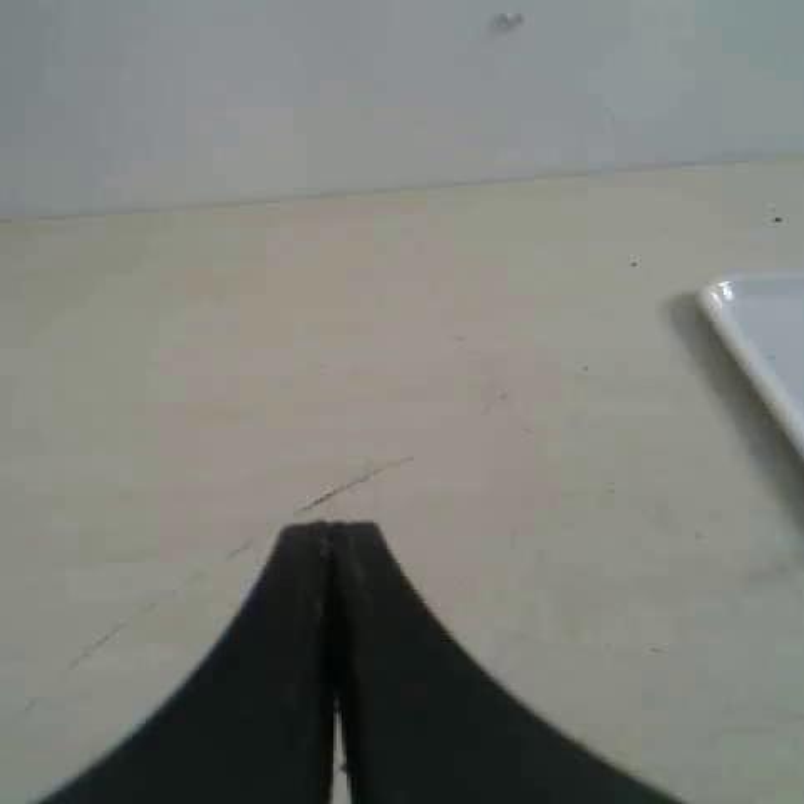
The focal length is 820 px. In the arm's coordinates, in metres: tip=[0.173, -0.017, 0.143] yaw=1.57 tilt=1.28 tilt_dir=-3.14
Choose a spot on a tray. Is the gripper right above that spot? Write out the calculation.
Tray: pixel (799, 345)
Spot straight below the gripper: below the picture
Offset right in the picture ≈ 0.253 m
Offset up in the picture ≈ 0.285 m
Picture right, in the arm's axes = (cos(yaw), sin(yaw)) = (cos(1.57), sin(1.57)) = (0.001, 1.000)
Picture up, in the arm's axes = (-sin(yaw), cos(yaw)) = (-1.000, 0.001)
Move = offset right × picture right + offset up × picture up = 0.253 × (0.001, 1.000) + 0.285 × (-1.000, 0.001) = (-0.285, 0.253) m
Target = tip + move = (0.173, -0.017) + (-0.285, 0.253) = (-0.112, 0.236) m
Distance to move = √((-0.285)² + 0.253²) = 0.381 m
Lined up (within 0.02 m)? 0.381 ≥ 0.02, so no
